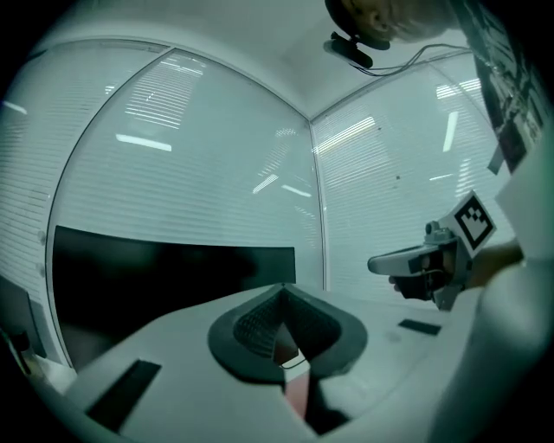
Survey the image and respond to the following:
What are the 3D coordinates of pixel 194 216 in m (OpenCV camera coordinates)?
(-0.277, -0.015, 0.386)

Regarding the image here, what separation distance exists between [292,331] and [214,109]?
2.626 ft

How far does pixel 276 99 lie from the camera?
81.6 centimetres

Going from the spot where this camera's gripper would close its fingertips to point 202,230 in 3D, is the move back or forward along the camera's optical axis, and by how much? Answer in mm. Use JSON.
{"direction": "forward", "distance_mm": 285}

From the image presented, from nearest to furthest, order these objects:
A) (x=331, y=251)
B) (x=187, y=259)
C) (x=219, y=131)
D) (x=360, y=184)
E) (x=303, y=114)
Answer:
1. (x=187, y=259)
2. (x=219, y=131)
3. (x=360, y=184)
4. (x=331, y=251)
5. (x=303, y=114)

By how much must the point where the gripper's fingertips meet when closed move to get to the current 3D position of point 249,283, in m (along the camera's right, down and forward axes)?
(-0.077, 0.094, 0.179)

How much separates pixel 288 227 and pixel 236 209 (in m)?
0.274

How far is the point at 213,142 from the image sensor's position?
459mm

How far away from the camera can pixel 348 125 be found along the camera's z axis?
2.493 ft

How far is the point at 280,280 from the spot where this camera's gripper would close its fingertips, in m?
0.255

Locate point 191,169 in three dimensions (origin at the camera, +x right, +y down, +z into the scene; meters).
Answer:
(-0.309, -0.186, 0.396)

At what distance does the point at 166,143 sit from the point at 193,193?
223mm

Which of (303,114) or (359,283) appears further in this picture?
(303,114)

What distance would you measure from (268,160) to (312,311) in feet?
2.247

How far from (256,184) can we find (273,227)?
20.7cm

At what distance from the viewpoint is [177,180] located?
1.189 ft

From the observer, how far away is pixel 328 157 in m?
0.878

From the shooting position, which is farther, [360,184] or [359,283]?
[360,184]

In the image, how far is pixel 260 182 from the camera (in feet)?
1.907

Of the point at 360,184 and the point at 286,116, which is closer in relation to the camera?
the point at 360,184

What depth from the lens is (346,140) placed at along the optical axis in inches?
30.28

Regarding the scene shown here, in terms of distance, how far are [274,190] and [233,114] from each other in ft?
1.508

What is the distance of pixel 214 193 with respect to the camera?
44.0cm

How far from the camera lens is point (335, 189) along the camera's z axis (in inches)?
32.06

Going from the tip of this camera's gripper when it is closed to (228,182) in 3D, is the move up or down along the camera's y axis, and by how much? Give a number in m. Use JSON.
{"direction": "up", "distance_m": 0.208}

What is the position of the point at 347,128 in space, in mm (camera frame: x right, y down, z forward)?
(500, -678, 767)

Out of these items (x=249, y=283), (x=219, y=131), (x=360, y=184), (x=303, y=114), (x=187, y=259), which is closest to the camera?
(x=187, y=259)
